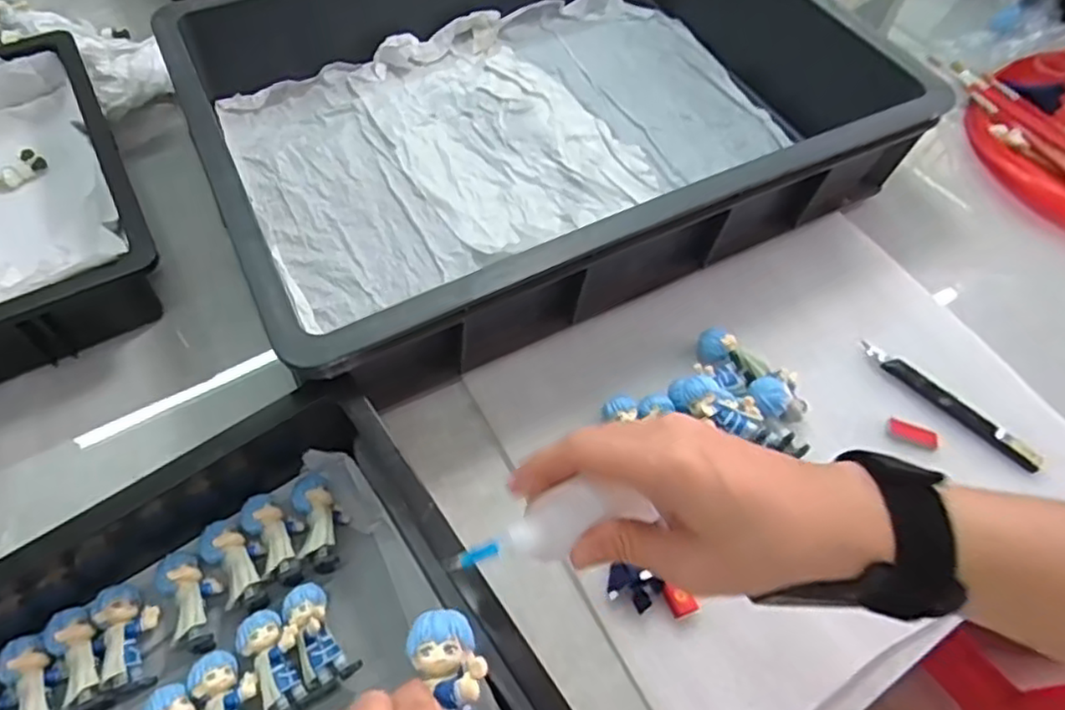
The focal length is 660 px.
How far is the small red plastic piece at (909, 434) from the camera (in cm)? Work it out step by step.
Edges: (886, 425), (939, 443)
True size ≈ 4.3 cm
Size in pixels = √((939 - 886)² + (443 - 425)²) = 56 px
Distance from the camera = focal length · true size / size in pixels = 660 · 4.3 / 56 = 50.7 cm
